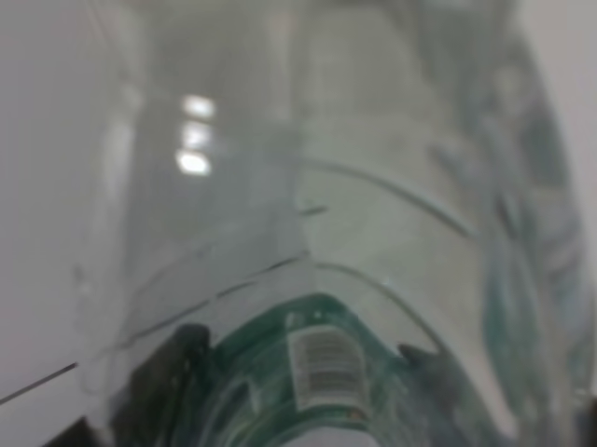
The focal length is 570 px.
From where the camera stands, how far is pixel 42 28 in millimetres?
232

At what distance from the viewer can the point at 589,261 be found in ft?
0.773

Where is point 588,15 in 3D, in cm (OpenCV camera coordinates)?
(10.4, -7.3, 20.4)

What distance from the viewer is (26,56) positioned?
23.1 cm

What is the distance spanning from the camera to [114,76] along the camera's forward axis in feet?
0.800

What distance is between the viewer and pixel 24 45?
230 mm

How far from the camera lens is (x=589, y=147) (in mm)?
207

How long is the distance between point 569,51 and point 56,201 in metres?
0.209

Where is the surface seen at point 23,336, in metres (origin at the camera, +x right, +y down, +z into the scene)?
(-0.116, 0.050, 0.242)

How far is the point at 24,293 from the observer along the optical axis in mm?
240

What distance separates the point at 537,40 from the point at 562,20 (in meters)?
0.010

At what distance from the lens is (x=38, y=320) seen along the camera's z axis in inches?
9.52

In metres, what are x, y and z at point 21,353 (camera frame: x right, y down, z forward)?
(-0.117, 0.057, 0.243)

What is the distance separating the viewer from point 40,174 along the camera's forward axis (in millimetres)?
238
